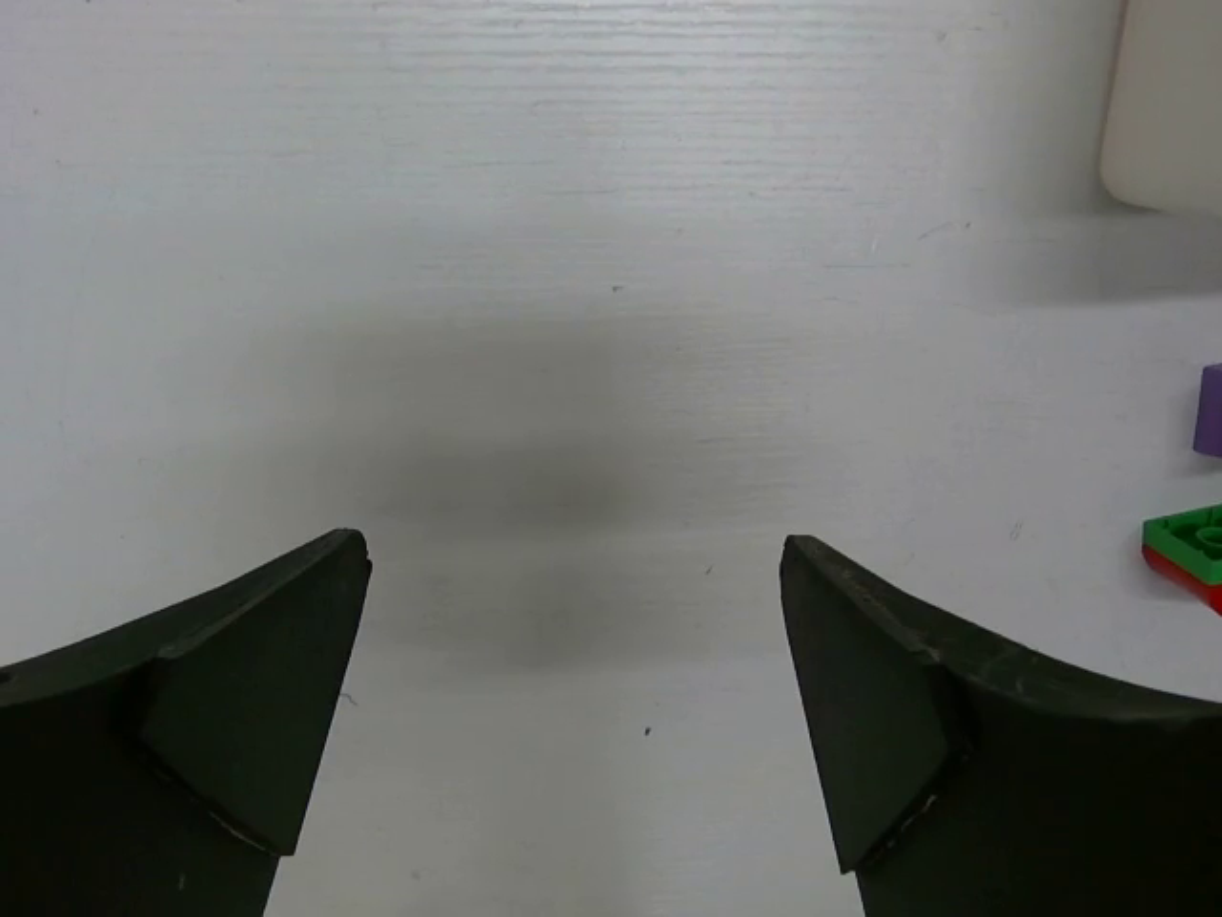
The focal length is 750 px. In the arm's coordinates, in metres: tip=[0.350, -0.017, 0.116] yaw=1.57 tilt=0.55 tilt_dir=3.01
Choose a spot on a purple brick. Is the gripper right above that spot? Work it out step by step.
Purple brick: at (1207, 444)
Where the gripper would land: (557, 409)
Gap right in the picture ≈ 0.230 m
Gap up in the picture ≈ -0.016 m
Picture right, in the arm's axes = (cos(yaw), sin(yaw)) = (cos(1.57), sin(1.57)) = (0.001, 1.000)
Picture up, in the arm's axes = (-sin(yaw), cos(yaw)) = (-1.000, 0.001)
Move = gap right * picture right + gap up * picture up = 0.230 * (0.001, 1.000) + (-0.016) * (-1.000, 0.001) = (0.016, 0.230) m
New position = tip + move = (0.350, -0.017) + (0.016, 0.230) = (0.366, 0.213) m
Distance to move = sqrt(0.016^2 + 0.230^2) = 0.231 m
Lined up (within 0.02 m)? 0.231 >= 0.02, so no
